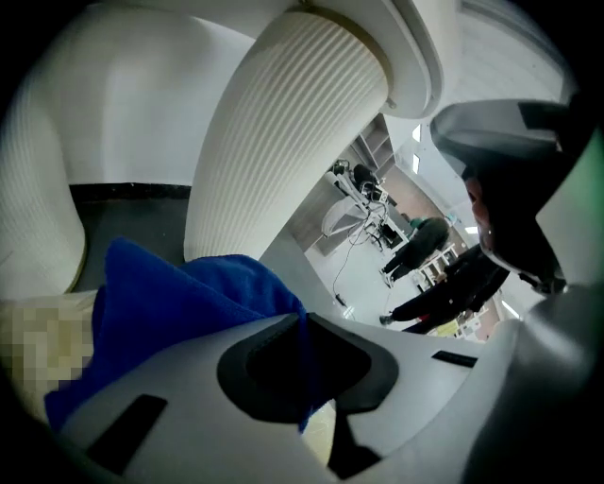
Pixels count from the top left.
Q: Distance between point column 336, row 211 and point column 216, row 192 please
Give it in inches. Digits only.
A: 24
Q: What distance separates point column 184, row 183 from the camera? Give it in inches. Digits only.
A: 21
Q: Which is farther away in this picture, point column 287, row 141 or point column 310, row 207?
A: point column 310, row 207
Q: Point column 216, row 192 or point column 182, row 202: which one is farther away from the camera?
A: point column 182, row 202
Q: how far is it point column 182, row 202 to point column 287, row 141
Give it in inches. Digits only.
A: 27
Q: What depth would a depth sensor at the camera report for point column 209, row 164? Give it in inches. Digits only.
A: 8
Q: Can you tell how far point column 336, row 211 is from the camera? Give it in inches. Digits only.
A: 29
